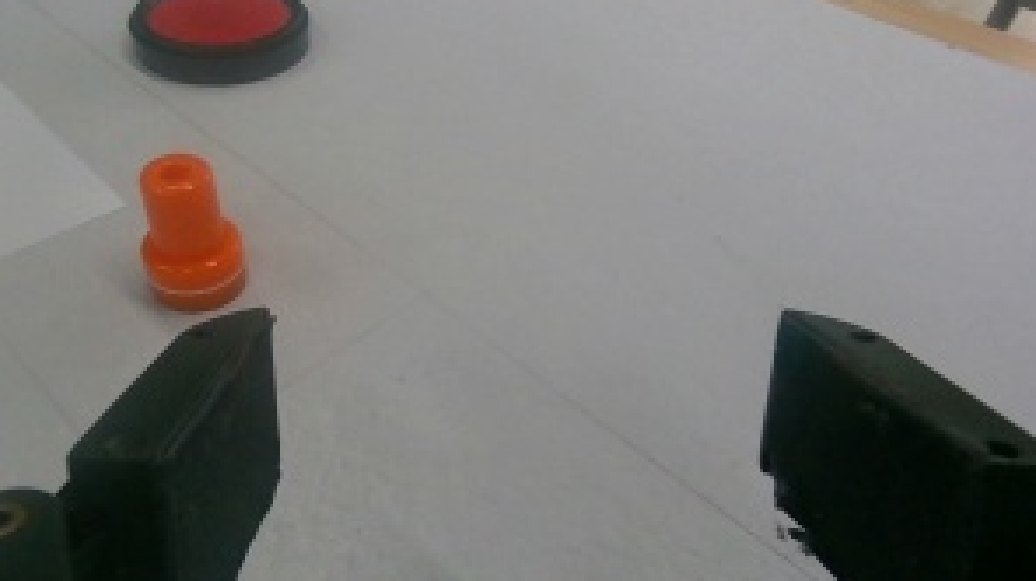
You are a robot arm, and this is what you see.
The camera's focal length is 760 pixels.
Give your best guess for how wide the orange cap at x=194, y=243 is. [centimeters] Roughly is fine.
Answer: 2 centimeters.
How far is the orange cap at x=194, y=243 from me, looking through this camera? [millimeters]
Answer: 193 millimeters.
